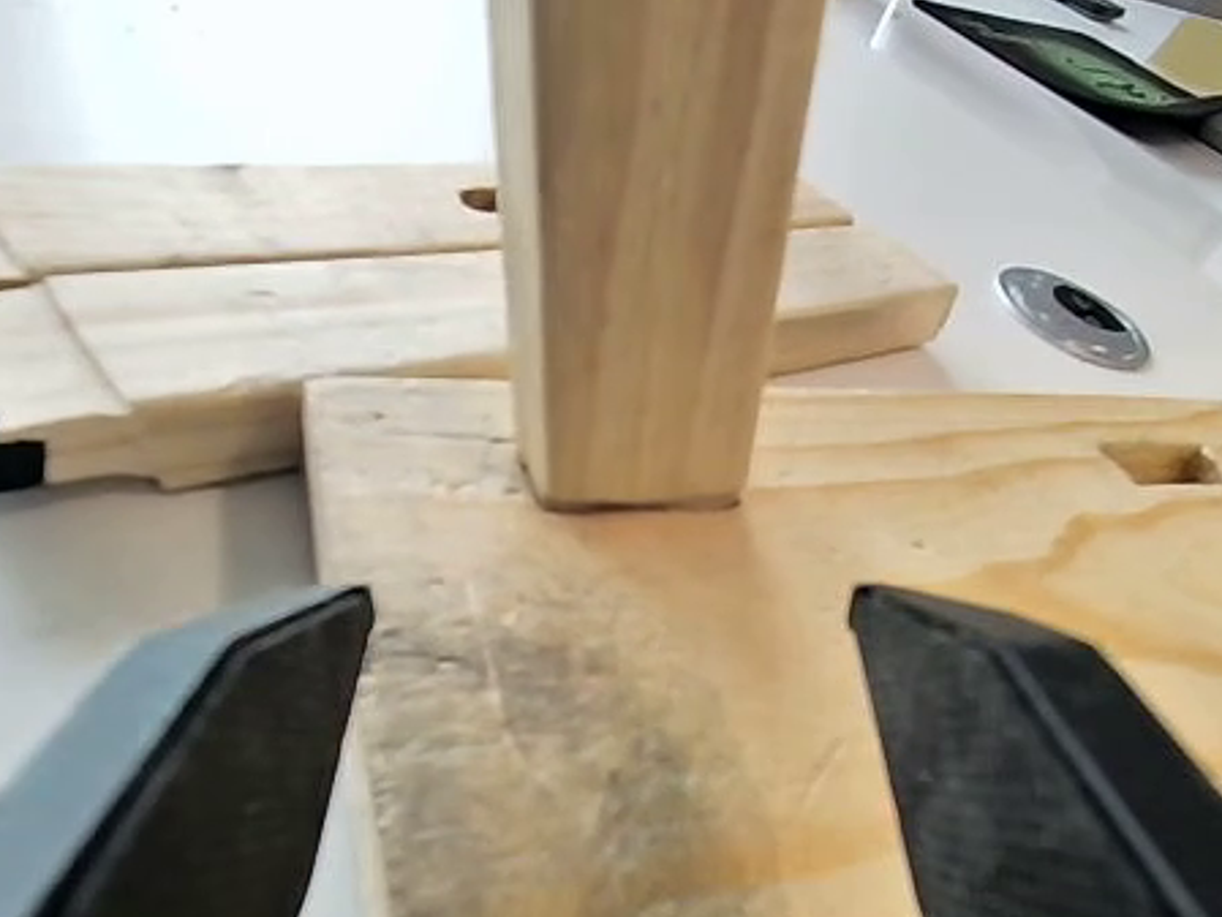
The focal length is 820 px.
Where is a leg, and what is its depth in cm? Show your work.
Position in the image: (659, 189)
Opposite edges: (499, 199), (793, 199)
Size in the image = 793 - 499 = 294 px
Real size ≈ 3.8 cm
Depth = focal length * real size / size in the image = 820 * 3.8 / 294 = 10.6 cm
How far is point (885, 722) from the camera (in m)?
0.092
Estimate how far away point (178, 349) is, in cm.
13.4
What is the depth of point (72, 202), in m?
0.153
